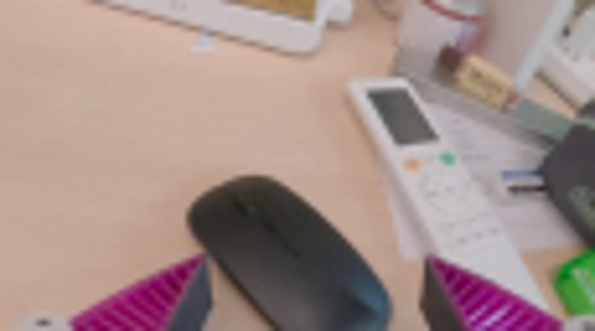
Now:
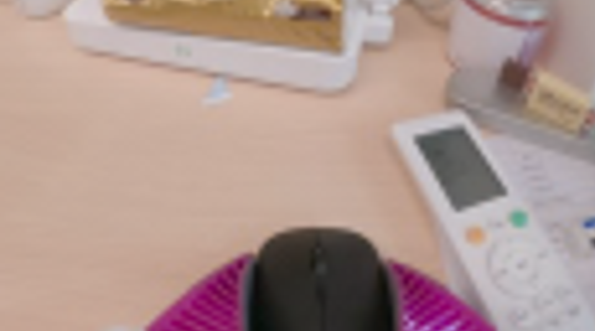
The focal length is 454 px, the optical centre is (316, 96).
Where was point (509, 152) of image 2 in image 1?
[441, 116]
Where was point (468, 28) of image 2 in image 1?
[415, 19]
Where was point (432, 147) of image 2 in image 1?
[379, 100]
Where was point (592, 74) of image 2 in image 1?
[516, 64]
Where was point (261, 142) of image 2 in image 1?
[239, 84]
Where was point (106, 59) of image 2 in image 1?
[104, 7]
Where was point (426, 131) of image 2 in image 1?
[376, 88]
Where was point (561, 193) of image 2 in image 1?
[483, 153]
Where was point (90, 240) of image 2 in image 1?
[90, 145]
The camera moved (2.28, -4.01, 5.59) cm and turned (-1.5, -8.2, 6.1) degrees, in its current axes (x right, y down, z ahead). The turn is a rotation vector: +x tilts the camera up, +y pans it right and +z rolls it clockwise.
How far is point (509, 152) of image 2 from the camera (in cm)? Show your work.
Same point in image 1: (441, 116)
Lens distortion: too large to triangulate
Estimated depth ≈ 26.1 cm
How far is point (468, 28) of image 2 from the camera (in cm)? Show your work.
Same point in image 1: (415, 19)
Lens distortion: too large to triangulate
Estimated depth ≈ 29.0 cm
